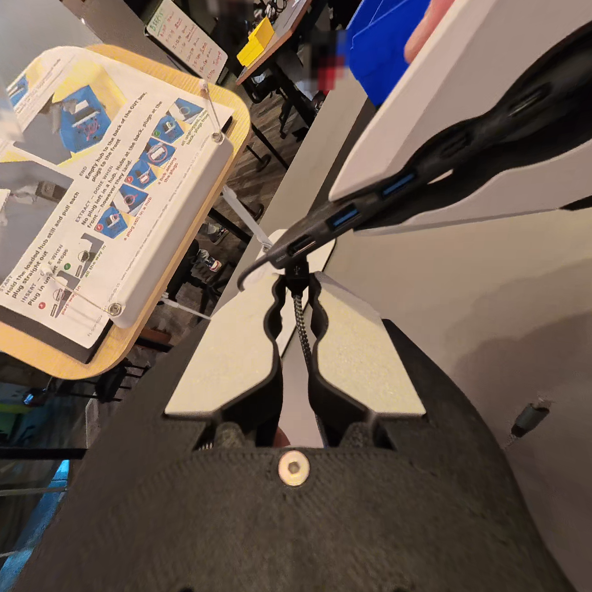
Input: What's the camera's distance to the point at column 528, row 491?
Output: 0.141 metres
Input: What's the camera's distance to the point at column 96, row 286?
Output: 0.232 metres
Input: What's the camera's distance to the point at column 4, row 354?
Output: 3.509 metres
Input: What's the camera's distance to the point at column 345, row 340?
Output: 0.084 metres
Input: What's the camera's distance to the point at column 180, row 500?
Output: 0.045 metres
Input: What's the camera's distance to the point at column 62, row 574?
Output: 0.038 metres
